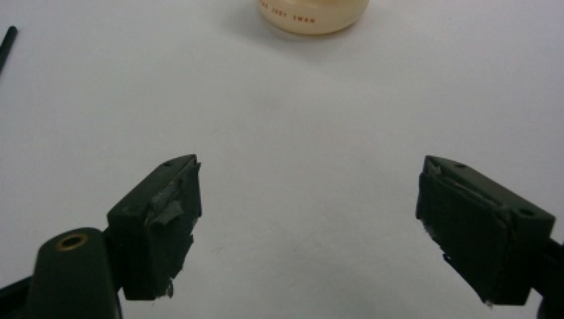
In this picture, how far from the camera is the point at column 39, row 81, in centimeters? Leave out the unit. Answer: 22.7
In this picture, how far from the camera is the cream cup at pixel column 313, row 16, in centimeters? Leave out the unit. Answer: 22.7
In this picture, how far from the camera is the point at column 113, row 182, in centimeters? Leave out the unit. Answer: 18.1
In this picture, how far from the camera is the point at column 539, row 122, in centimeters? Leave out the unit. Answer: 19.9
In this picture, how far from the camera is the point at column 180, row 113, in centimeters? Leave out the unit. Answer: 20.9
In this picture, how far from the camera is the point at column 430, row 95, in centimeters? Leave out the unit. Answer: 21.4
